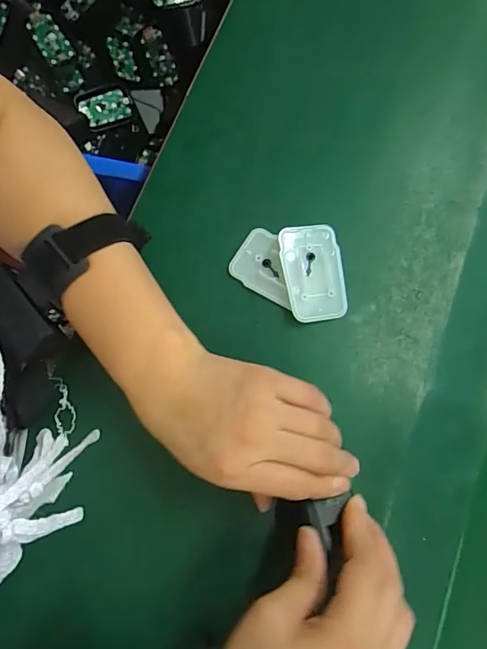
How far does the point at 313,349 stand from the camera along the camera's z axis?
0.322 m

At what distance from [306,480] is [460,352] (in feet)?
0.496

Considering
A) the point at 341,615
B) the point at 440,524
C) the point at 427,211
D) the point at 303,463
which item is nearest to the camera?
the point at 341,615

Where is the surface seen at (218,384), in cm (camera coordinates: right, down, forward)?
(-1.4, 3.4, 25.6)

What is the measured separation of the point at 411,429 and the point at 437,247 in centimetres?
13.6

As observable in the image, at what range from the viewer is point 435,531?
0.296 metres

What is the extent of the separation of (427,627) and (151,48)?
628 millimetres

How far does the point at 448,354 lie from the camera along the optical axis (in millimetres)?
319

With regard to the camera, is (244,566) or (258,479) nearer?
(258,479)

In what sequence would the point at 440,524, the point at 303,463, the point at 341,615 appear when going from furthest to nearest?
the point at 440,524, the point at 303,463, the point at 341,615

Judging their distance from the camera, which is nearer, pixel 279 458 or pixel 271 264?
pixel 279 458

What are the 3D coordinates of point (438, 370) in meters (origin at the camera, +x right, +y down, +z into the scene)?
(0.137, 0.032, 0.318)

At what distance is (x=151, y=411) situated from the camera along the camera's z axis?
26.4 centimetres

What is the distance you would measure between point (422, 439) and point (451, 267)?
127mm

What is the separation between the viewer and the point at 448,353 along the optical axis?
32.0 cm

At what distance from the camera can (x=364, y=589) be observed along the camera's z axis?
22.1cm

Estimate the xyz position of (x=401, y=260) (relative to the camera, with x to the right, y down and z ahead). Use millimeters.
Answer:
(118, -48, 337)

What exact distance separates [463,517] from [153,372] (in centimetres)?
22.4

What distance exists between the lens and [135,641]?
290mm

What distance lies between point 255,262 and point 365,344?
9.9 cm

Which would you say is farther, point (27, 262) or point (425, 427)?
point (425, 427)

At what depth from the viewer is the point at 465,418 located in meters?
0.310

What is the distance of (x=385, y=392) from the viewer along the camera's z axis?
1.035ft
